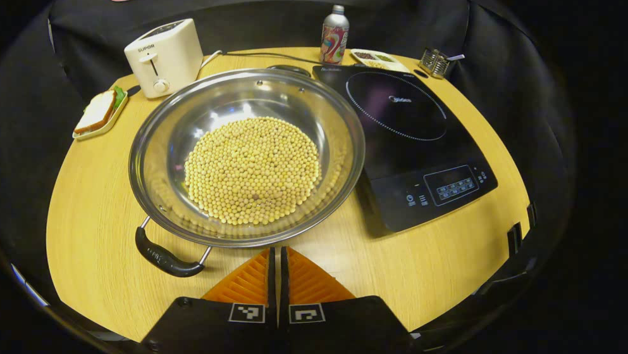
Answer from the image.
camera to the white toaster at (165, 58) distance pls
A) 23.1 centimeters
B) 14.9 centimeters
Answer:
A
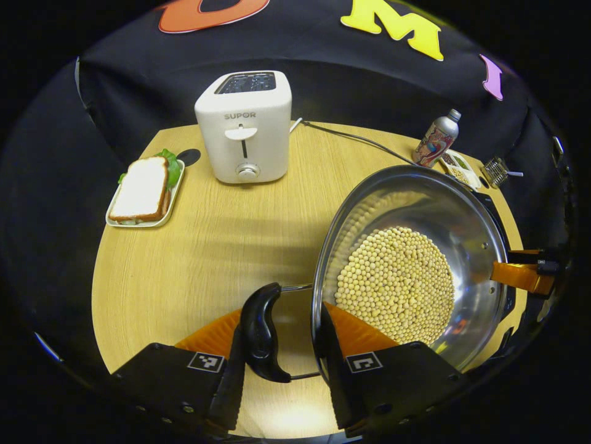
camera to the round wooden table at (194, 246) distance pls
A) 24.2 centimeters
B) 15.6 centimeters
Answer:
A
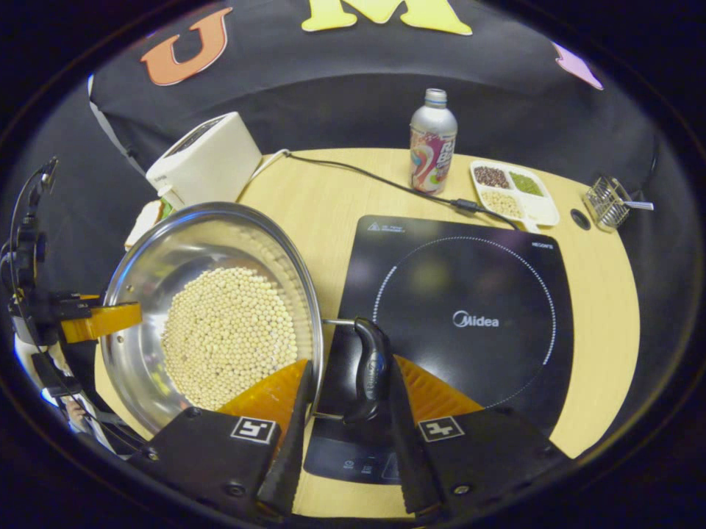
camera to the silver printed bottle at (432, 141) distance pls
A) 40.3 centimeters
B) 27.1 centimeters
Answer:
B
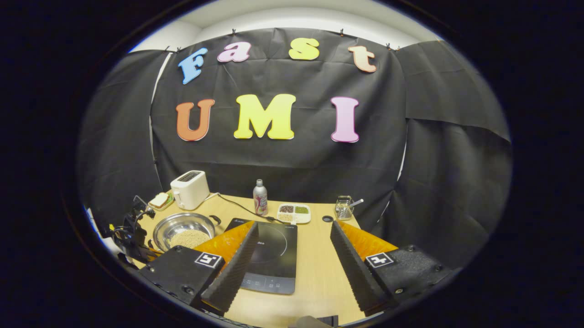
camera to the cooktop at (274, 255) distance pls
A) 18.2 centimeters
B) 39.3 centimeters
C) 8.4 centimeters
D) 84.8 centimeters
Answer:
B
